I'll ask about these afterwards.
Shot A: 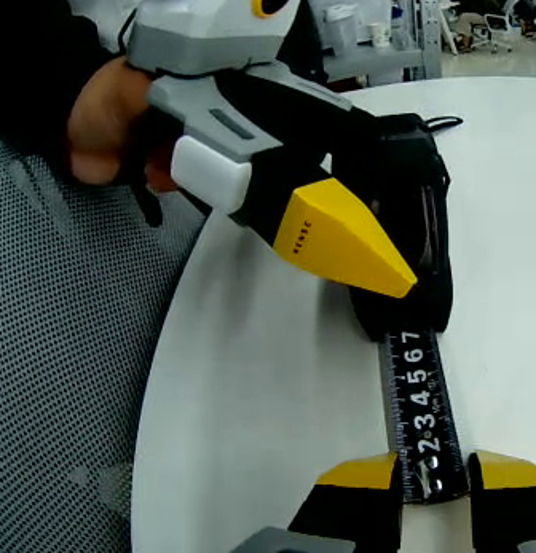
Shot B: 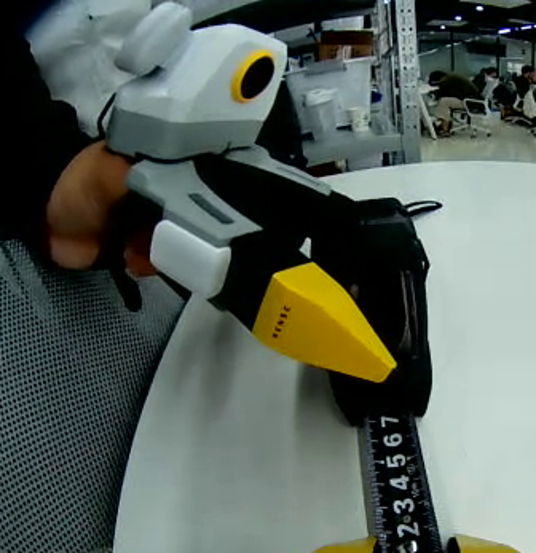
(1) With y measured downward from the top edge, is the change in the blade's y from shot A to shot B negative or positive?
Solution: positive
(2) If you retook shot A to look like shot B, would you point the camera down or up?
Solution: up
